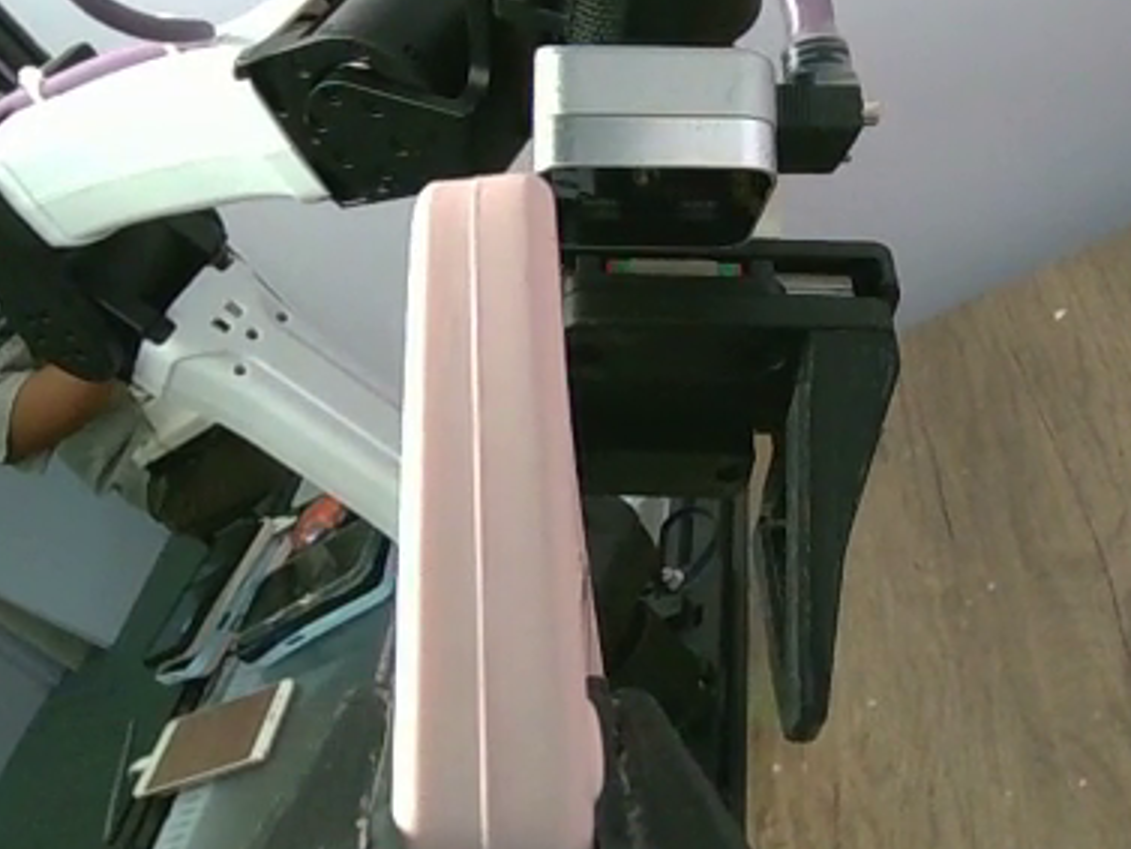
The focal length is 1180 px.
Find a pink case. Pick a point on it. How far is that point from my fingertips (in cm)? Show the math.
Where the fingertips would meet: at (529, 758), depth ≈ 9.5 cm
Pink case: at (499, 748), depth ≈ 7.8 cm
Ahead = object depth - fingertip depth = 7.8 - 9.5 = -1.7 cm
Right of the fingertips ≈ -0.2 cm
Down from the fingertips ≈ -0.7 cm
Total distance = √(ahead² + right² + down²) = √((-1.7)² + (-0.2)² + (-0.7)²) = 1.8 cm
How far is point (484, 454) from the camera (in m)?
0.094
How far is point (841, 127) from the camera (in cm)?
19.8
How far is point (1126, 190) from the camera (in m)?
0.739
